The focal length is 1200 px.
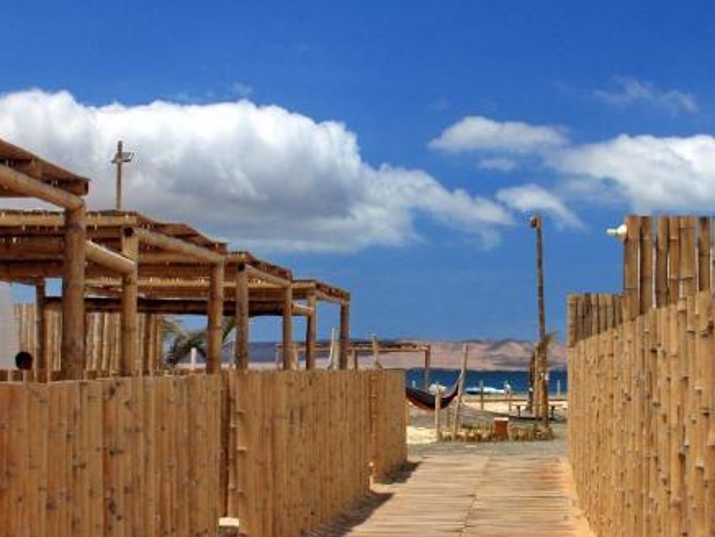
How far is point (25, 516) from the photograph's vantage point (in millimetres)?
4329

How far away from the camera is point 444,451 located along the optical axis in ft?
59.3

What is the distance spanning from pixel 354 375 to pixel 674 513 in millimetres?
7557

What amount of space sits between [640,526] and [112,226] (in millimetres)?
4776

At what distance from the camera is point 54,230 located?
8312 millimetres

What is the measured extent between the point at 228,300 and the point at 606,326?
16.2ft

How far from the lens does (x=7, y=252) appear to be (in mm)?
8891

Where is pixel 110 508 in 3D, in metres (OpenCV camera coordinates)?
(-1.02, 1.00, 5.14)

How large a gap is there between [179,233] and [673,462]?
581 centimetres

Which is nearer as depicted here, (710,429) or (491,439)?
(710,429)

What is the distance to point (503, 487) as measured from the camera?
1260cm

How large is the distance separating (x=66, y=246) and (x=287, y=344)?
7.23 metres

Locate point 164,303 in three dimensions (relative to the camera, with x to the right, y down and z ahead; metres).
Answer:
(-2.38, 0.43, 15.25)

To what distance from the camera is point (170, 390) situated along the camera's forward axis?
5.97 meters

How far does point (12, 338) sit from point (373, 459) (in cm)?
640

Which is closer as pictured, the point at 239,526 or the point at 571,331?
the point at 239,526

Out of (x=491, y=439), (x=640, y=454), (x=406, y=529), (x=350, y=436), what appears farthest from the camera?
(x=491, y=439)

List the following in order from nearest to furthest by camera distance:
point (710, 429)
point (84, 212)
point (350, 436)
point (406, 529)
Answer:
1. point (710, 429)
2. point (84, 212)
3. point (406, 529)
4. point (350, 436)

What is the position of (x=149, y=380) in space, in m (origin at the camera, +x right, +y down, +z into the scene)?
(-0.96, 0.52, 5.72)

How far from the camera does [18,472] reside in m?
4.27

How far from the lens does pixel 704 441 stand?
12.5 feet

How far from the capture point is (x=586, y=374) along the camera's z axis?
438 inches

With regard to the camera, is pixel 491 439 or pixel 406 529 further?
pixel 491 439
